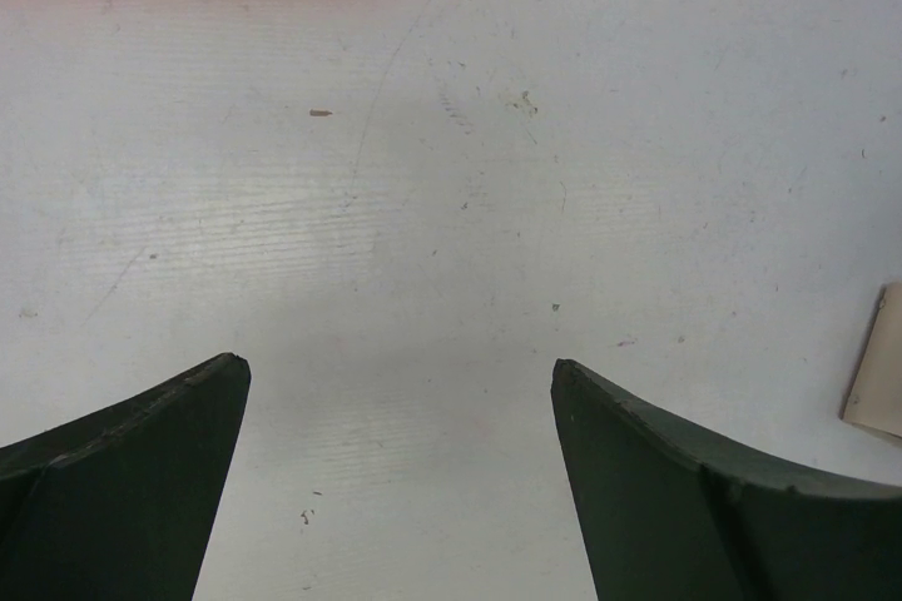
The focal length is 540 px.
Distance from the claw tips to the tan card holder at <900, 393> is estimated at 446 mm.
